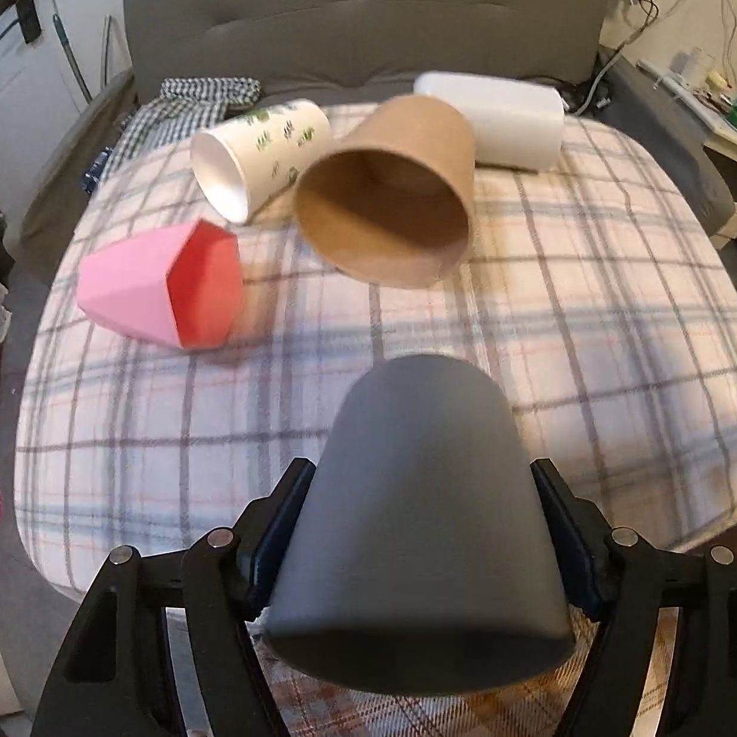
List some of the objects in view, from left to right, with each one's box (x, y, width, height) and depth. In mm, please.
- checkered cloth: [100, 78, 161, 104]; 515 mm
- white patterned paper cup: [190, 100, 142, 124]; 162 mm
- brown paper cup: [295, 96, 180, 192]; 217 mm
- white plastic container: [414, 72, 151, 99]; 198 mm

